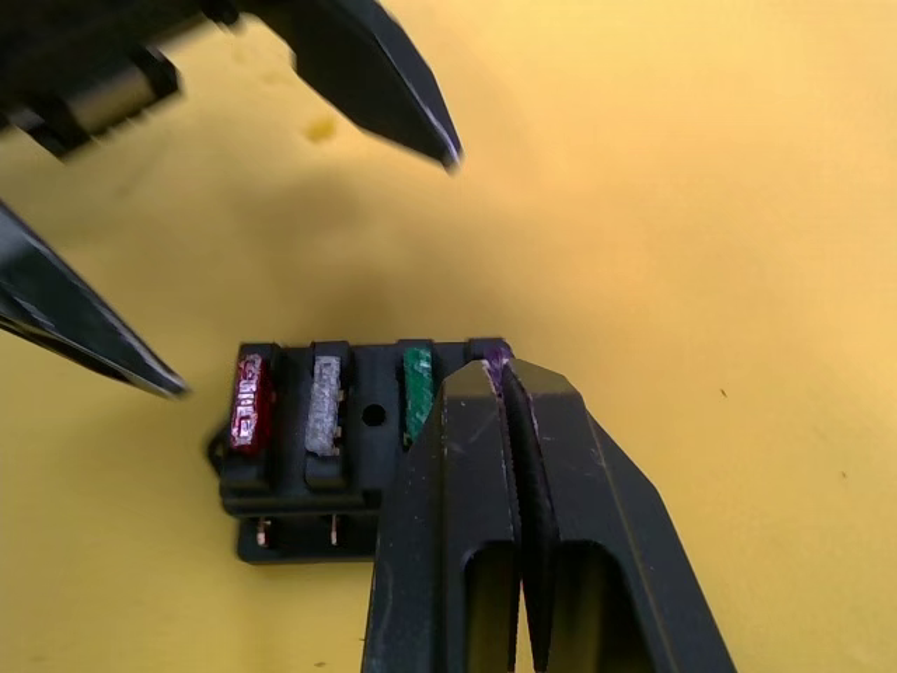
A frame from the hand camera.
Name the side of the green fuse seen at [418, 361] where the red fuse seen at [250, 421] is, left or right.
Left.
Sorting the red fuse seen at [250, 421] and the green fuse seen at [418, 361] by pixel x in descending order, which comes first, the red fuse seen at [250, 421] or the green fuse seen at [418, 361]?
The green fuse.
